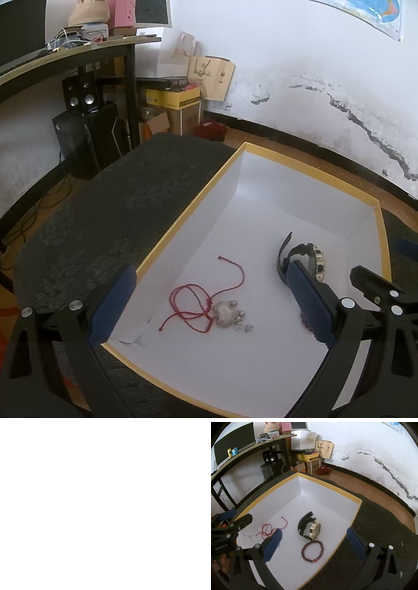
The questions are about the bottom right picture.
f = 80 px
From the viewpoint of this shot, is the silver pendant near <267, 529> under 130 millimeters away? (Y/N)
N.
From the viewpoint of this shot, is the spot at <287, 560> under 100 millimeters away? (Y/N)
N.
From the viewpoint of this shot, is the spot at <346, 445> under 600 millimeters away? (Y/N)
N.
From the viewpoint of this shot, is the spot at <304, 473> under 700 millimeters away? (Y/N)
Y.
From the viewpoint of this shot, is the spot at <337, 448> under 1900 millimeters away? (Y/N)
Y.
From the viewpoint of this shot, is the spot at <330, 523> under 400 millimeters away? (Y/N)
Y.
